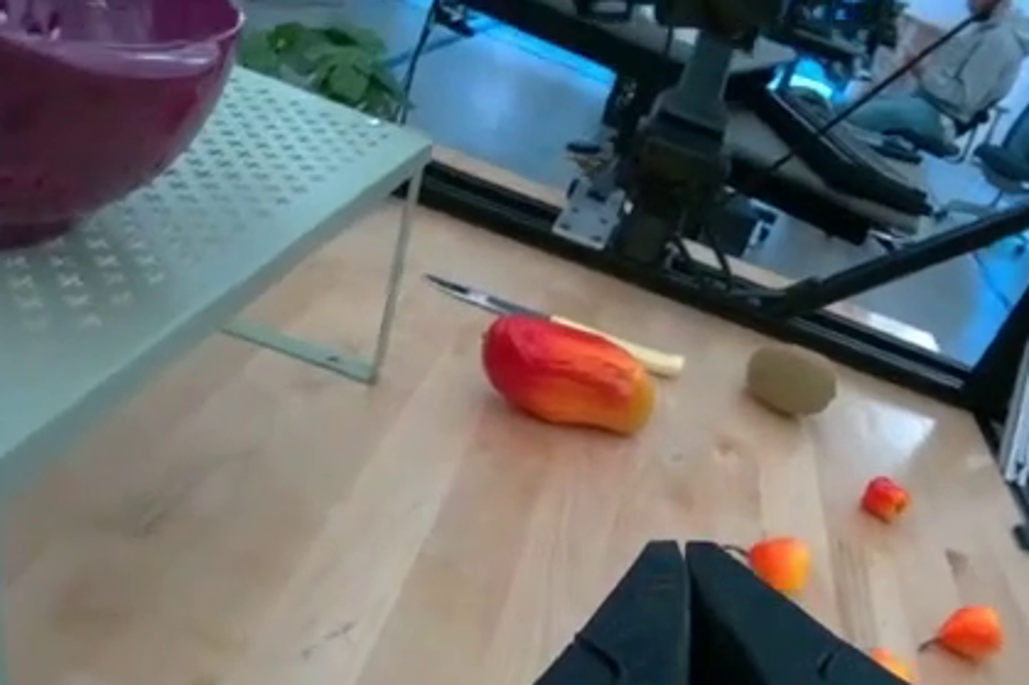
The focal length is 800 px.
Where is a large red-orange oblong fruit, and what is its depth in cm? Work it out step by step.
Position in the image: (566, 376)
Edges: (483, 350), (654, 404)
Size in pixels = sqrt((654 - 483)^2 + (404 - 350)^2) = 179 px
True size ≈ 11.6 cm
Distance = focal length * true size / size in pixels = 800 * 11.6 / 179 = 51.8 cm
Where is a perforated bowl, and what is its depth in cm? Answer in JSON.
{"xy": [15, 94], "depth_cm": 16.5}
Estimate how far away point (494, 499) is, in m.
0.443
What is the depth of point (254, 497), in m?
0.386
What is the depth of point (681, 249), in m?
0.767
